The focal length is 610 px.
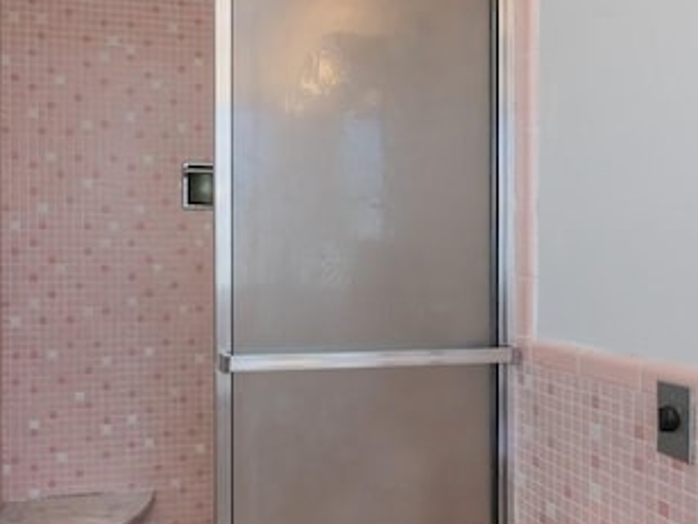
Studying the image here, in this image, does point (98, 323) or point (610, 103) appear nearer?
point (610, 103)

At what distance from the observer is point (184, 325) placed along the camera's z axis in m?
2.15

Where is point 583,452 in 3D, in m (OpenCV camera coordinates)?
(0.44, 0.36, 1.20)

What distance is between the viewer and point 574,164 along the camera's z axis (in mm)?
1267

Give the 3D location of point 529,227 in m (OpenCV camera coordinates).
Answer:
(0.39, -0.07, 1.41)

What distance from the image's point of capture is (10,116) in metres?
1.96

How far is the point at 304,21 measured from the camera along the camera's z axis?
1333 millimetres

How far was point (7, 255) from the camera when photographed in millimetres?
1951

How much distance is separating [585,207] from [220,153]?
28.7 inches

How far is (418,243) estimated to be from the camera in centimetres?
142

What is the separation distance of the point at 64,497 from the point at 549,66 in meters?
1.97

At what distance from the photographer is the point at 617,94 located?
1.15 meters

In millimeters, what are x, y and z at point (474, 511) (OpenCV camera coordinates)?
(287, 588, 1455)

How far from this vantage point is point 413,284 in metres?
1.41

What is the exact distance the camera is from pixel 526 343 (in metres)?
1.39

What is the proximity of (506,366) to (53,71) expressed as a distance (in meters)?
1.74

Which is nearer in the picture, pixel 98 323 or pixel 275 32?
pixel 275 32

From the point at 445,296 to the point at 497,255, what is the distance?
0.16 m

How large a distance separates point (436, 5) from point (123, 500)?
181cm

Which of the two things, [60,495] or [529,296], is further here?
[60,495]

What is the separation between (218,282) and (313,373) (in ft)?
0.95

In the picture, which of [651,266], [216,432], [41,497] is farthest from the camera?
[41,497]

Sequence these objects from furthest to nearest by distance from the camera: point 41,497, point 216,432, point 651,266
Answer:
1. point 41,497
2. point 216,432
3. point 651,266
